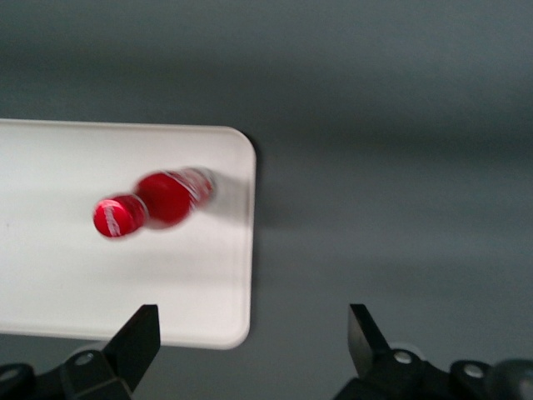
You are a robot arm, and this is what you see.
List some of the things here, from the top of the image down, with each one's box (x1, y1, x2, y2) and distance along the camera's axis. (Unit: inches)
1. white plastic tray: [0, 119, 256, 348]; 15.8 in
2. red soda bottle: [93, 168, 214, 238]; 9.1 in

